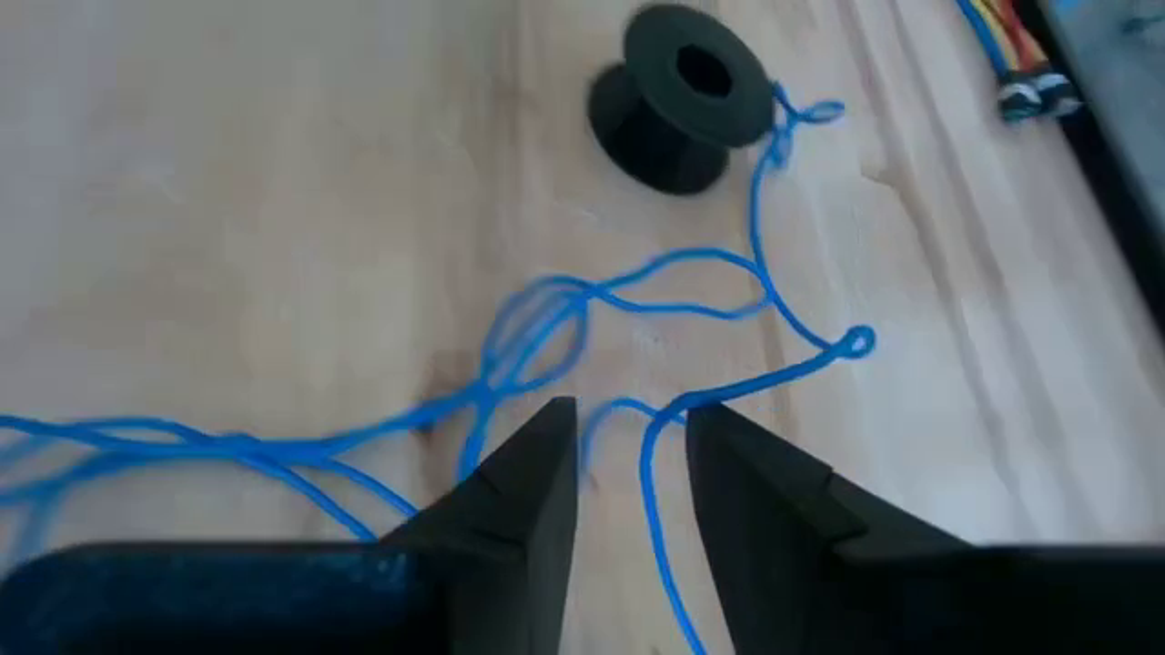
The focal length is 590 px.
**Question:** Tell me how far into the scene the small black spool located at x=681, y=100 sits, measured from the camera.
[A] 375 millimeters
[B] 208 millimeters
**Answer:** [B] 208 millimeters

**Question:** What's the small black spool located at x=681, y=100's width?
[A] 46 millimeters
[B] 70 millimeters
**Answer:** [B] 70 millimeters

